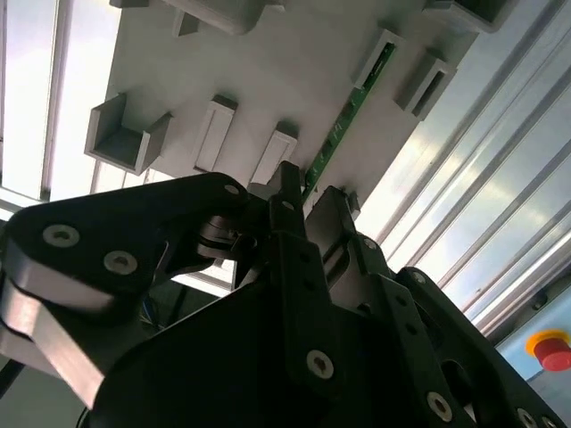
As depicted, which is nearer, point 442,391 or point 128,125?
point 442,391

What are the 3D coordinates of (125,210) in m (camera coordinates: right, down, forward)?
(-0.038, 0.000, 0.085)

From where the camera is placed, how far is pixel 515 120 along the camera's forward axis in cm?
24.9

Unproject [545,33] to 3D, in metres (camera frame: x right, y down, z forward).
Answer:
(0.165, -0.112, 0.220)

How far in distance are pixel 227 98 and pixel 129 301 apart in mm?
200

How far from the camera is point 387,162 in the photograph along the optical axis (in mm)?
264

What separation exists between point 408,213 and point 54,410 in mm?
1609

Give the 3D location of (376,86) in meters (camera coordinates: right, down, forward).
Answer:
(0.062, -0.083, 0.235)

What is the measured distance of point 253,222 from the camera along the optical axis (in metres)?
0.118

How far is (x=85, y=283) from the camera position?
64 mm

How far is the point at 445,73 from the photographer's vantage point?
0.207 meters

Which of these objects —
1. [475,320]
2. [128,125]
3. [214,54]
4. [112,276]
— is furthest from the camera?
[475,320]

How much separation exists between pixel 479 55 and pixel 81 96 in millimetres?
277

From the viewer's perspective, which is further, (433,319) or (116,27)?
(116,27)

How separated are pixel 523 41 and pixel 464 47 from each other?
0.130ft

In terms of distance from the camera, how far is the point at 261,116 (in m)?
0.249

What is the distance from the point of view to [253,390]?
0.206ft

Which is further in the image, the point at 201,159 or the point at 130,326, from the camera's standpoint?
the point at 201,159

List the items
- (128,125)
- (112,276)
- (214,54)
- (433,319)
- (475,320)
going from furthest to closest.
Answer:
(475,320) → (128,125) → (214,54) → (433,319) → (112,276)

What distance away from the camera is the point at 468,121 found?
0.251 meters

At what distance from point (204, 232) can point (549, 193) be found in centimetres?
28.9

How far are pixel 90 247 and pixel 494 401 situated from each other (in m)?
0.099

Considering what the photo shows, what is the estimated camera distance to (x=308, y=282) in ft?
0.278
